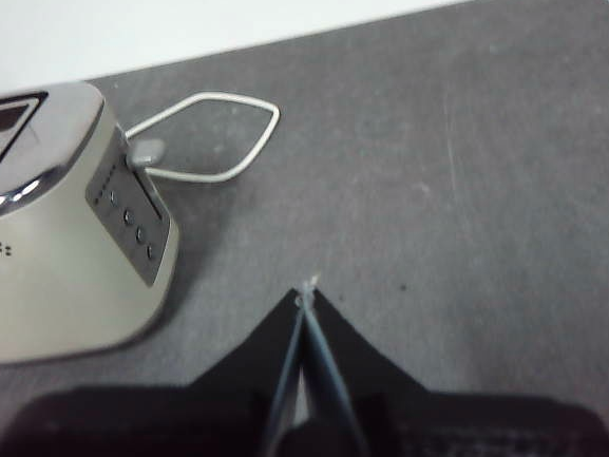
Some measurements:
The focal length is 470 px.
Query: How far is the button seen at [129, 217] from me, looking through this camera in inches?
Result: 14.4
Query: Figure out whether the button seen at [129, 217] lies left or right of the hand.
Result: left
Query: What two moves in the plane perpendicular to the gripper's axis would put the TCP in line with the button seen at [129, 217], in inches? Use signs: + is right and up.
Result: [-5.5, -2.7]
